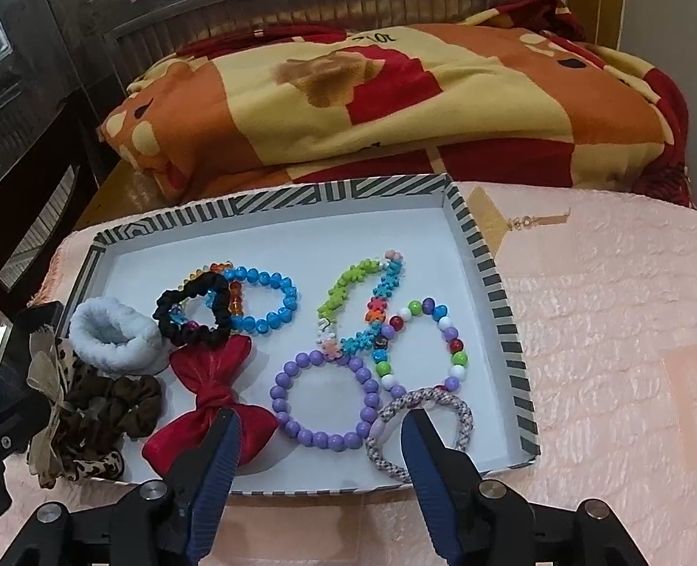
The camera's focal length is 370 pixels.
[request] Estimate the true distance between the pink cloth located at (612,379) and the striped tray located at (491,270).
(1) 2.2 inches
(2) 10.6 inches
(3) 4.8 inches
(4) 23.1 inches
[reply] (3)
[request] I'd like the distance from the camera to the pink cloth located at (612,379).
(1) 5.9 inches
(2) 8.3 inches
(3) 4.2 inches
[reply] (2)
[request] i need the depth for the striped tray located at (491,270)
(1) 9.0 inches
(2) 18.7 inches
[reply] (1)
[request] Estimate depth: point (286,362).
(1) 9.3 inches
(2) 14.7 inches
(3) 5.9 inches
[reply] (1)
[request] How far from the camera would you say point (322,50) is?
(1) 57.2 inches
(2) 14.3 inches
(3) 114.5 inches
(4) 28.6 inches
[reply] (2)
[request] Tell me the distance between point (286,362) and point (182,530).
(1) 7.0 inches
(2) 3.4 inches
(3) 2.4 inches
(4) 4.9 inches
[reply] (1)
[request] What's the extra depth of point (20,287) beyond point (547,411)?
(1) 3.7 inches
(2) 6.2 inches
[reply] (2)
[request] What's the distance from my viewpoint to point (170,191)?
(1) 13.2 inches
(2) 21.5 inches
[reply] (1)
